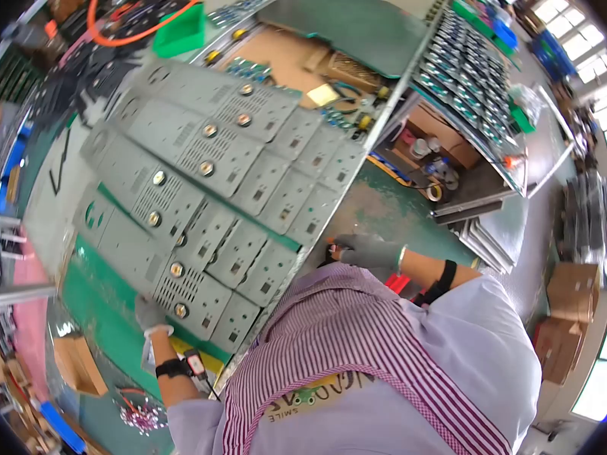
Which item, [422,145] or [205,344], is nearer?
[205,344]

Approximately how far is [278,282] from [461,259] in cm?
157.5

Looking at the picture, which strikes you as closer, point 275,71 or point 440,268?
point 440,268

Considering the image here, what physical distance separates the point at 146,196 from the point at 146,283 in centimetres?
21.0

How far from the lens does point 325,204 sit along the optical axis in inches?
20.55

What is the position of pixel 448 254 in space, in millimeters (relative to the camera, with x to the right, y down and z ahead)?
(1051, 203, 1453)

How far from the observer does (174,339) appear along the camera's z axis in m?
0.457

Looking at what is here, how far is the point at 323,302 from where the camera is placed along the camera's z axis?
0.381m

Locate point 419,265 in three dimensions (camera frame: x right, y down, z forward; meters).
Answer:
(0.184, 0.061, 0.335)

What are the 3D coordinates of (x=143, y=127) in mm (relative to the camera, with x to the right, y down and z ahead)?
(-440, -276, 487)

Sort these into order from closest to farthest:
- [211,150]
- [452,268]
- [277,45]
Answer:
[452,268], [211,150], [277,45]

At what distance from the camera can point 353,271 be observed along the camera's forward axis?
1.673ft

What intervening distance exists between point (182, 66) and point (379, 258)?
761 mm

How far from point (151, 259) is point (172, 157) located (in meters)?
0.248

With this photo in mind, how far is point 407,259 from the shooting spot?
0.346 m

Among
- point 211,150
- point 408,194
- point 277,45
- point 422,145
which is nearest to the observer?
point 211,150

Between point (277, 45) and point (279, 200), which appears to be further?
point (277, 45)

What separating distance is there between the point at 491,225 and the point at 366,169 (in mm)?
1052

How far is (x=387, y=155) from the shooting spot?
51.37 inches

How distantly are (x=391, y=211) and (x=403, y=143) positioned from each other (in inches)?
16.93

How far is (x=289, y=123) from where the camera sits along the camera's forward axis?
0.504 m

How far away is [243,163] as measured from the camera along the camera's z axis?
1.538 feet

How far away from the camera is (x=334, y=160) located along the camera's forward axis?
0.531 metres
